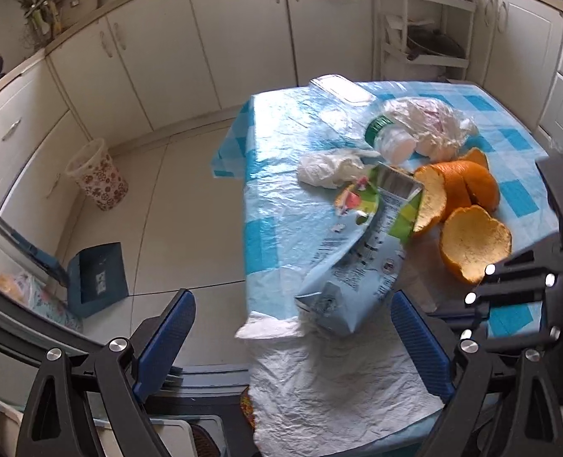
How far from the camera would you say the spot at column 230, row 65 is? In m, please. 0.921 m or so.
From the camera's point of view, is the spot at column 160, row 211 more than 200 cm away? No.
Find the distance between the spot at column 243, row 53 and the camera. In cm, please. Looks like 88.3 cm.
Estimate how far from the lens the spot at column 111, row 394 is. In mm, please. Approximately 48 mm.
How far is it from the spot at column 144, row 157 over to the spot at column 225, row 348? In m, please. I'd say 0.975 m.
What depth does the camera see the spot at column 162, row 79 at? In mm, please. The spot at column 162, row 79 sits about 906 mm away.
